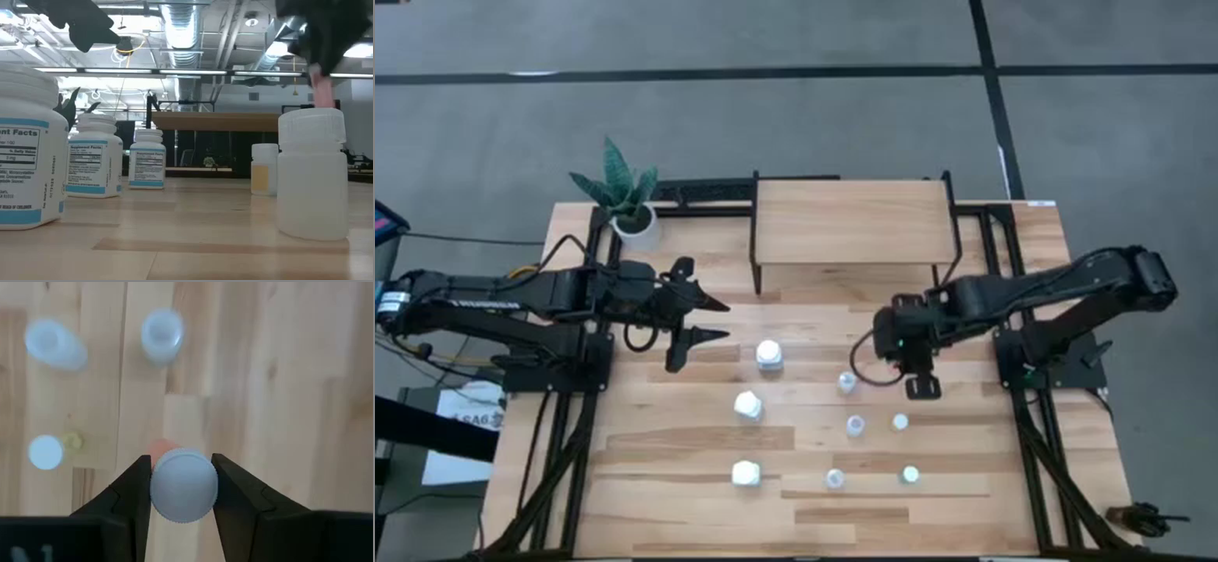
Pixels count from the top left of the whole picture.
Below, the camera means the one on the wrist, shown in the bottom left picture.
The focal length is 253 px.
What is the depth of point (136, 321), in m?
0.243
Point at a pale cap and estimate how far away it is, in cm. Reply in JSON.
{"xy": [184, 485], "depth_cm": 9.3}
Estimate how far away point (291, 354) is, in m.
0.243
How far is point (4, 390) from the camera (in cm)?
25.1
